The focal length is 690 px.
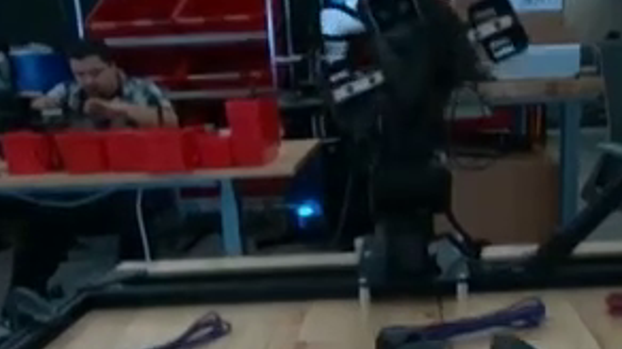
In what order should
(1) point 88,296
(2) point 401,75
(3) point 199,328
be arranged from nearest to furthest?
(2) point 401,75 < (3) point 199,328 < (1) point 88,296

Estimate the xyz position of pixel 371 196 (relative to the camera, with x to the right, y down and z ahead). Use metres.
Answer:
(0.067, 0.025, 0.749)

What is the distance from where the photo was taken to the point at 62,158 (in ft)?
7.789

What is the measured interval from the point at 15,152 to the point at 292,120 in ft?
3.877

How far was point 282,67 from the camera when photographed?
12.961 ft

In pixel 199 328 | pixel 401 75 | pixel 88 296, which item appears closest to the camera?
pixel 401 75

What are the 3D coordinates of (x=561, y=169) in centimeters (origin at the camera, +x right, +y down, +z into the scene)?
(84.2, -2.1, 224.6)

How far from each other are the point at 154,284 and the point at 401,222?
0.298 metres

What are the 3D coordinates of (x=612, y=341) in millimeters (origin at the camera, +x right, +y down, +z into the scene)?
(273, 150, 583)

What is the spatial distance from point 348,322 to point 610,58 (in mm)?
2348

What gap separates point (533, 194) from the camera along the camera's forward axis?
7.478ft

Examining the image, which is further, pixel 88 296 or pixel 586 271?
pixel 88 296

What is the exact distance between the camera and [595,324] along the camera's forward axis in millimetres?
627

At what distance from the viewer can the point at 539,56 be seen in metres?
2.220

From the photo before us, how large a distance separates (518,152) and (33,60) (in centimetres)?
287.7

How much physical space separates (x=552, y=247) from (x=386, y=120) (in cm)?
26.9

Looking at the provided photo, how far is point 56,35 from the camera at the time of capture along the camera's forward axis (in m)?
4.709

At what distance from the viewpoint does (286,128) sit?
3.182m

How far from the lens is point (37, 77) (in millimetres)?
4142

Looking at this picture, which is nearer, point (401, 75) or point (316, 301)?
point (401, 75)

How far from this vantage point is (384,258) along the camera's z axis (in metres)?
0.778

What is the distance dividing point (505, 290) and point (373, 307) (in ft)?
0.494
